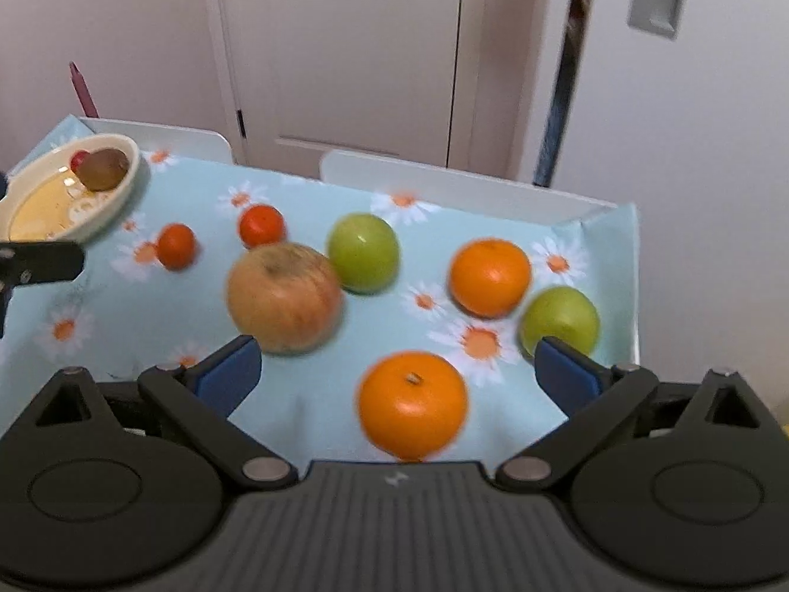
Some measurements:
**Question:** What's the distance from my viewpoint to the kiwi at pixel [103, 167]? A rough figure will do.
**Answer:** Relative to the camera, the kiwi at pixel [103, 167] sits at a depth of 396 mm.

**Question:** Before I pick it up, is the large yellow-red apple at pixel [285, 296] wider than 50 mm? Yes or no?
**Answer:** yes

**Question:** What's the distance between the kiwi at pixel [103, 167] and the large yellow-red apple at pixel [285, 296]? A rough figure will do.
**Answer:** As the crow flies, the kiwi at pixel [103, 167] to the large yellow-red apple at pixel [285, 296] is 306 mm.

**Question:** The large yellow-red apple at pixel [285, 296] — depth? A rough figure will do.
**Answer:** The camera is separated from the large yellow-red apple at pixel [285, 296] by 248 mm.

